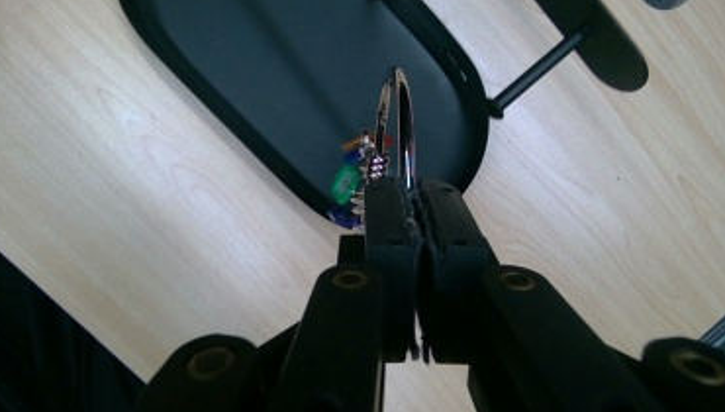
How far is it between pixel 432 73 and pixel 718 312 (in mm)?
320

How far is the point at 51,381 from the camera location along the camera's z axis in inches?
14.58

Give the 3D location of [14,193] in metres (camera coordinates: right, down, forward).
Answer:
(-0.258, -0.010, 0.321)

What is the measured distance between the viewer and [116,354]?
0.338m

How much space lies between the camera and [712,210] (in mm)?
345

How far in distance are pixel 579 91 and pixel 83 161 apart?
38.2 cm

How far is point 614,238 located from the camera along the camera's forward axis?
0.344 metres

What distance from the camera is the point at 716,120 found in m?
0.335

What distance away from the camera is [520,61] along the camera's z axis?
1.058 feet

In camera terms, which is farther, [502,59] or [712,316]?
[712,316]

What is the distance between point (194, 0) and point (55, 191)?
0.175 meters

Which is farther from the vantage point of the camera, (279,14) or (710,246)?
(710,246)

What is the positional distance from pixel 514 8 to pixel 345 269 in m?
0.313

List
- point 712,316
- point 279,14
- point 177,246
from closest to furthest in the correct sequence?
point 279,14
point 177,246
point 712,316

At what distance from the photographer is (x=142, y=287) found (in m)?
0.332

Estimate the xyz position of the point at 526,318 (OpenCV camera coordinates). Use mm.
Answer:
(24, 17, 63)

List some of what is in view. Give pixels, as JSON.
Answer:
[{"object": "ring", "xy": [396, 126]}]

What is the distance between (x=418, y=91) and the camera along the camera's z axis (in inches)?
12.53
